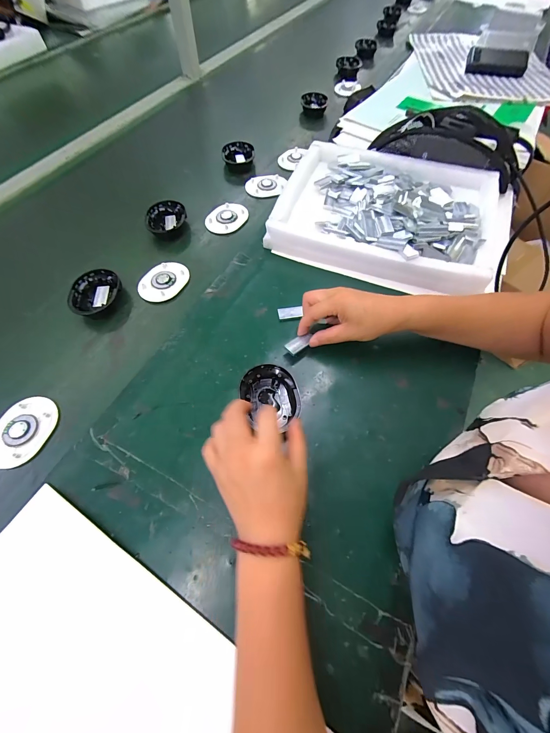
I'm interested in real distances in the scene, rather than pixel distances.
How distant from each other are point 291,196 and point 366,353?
346 millimetres

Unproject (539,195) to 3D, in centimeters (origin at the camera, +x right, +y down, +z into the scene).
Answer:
(96.7, -62.3, 105.6)

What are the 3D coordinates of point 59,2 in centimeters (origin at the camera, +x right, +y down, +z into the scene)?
(-80.5, -136.2, 108.3)

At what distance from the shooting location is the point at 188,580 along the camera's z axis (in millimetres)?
286

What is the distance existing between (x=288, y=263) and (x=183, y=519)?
16.12 inches

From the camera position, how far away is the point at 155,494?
1.069 ft

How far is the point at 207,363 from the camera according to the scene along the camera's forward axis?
40.4cm

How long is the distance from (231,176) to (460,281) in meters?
0.506

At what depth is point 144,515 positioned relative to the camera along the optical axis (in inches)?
12.43

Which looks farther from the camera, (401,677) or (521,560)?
(401,677)

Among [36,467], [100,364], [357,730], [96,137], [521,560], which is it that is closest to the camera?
[521,560]

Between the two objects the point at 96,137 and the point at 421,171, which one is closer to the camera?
the point at 421,171

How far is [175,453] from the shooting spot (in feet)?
1.132

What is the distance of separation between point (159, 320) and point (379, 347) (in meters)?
0.326

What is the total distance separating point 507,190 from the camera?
1.853 feet

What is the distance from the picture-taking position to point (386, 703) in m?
0.244

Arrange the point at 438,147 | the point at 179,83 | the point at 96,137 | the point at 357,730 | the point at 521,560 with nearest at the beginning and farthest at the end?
1. the point at 521,560
2. the point at 357,730
3. the point at 438,147
4. the point at 96,137
5. the point at 179,83

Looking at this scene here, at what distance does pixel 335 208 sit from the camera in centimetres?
53.1

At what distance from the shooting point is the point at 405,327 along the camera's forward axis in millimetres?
363

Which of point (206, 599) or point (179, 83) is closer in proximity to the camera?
point (206, 599)

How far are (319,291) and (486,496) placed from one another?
0.918 feet

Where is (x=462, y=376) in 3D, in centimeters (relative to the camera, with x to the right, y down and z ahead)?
(24.8, 1.3, 38.4)

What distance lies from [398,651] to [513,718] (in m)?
0.156
